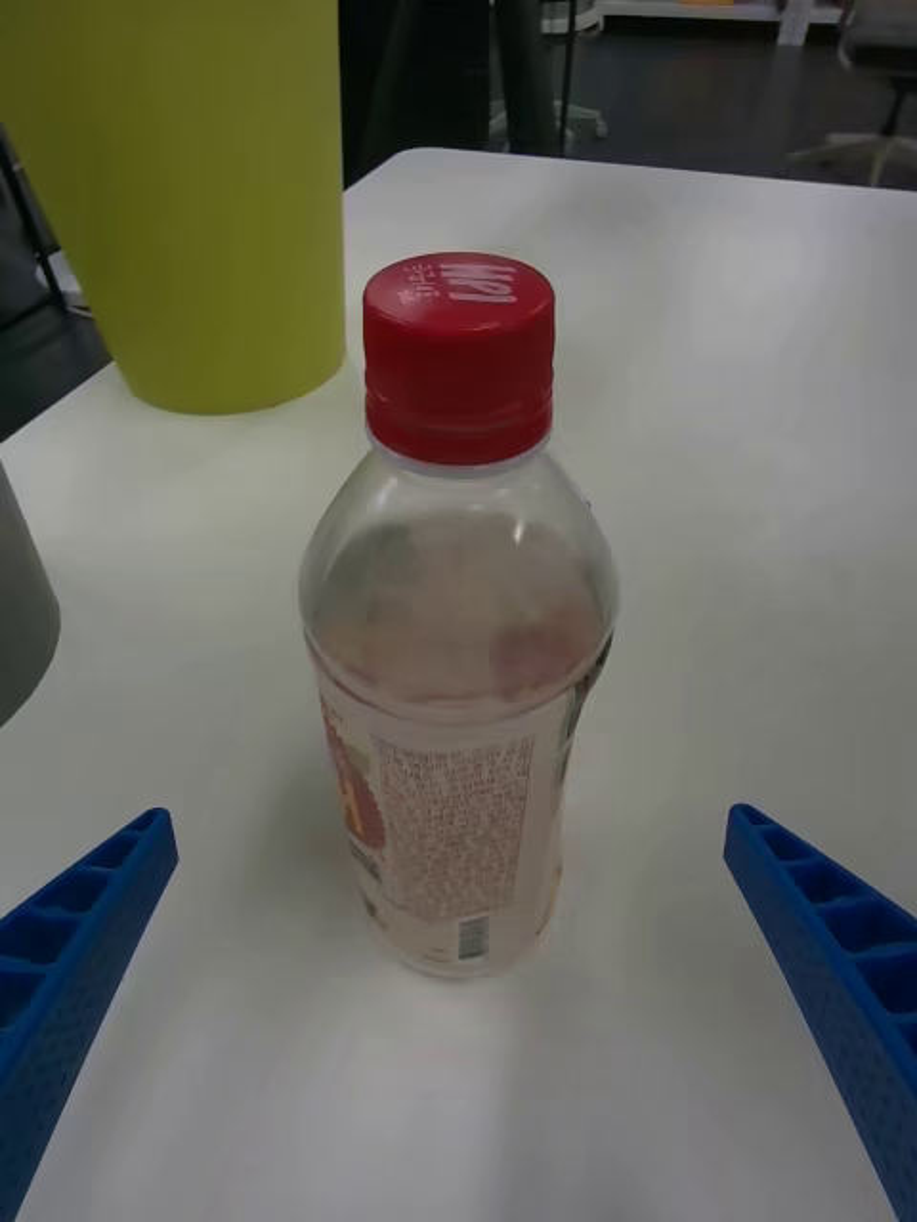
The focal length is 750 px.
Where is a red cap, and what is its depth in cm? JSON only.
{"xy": [463, 358], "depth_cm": 10.8}
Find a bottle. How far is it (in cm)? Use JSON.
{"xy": [457, 617], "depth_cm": 13.6}
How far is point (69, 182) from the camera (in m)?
0.384
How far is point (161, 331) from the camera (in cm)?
44.7
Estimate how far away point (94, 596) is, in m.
0.371
